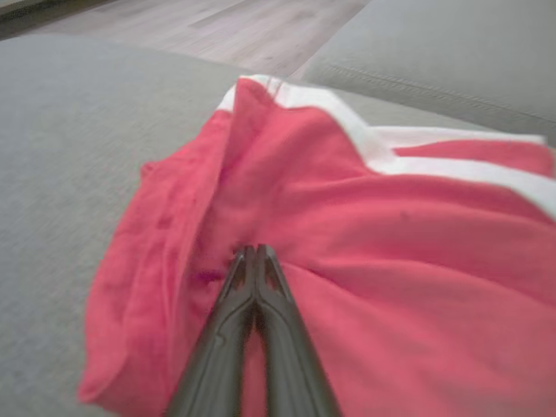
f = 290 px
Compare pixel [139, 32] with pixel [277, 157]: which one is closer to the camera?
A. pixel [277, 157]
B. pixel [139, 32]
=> A
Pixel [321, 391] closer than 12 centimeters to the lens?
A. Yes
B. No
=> A
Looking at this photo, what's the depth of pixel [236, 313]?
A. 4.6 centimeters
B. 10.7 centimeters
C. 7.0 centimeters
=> C
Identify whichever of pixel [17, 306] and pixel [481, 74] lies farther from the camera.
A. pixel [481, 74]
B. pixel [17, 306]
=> A
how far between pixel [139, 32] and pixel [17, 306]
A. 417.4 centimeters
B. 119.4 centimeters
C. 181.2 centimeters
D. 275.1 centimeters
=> C
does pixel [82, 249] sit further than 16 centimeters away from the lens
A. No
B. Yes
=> A
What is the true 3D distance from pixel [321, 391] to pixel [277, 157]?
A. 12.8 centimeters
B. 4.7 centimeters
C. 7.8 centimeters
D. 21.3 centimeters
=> C
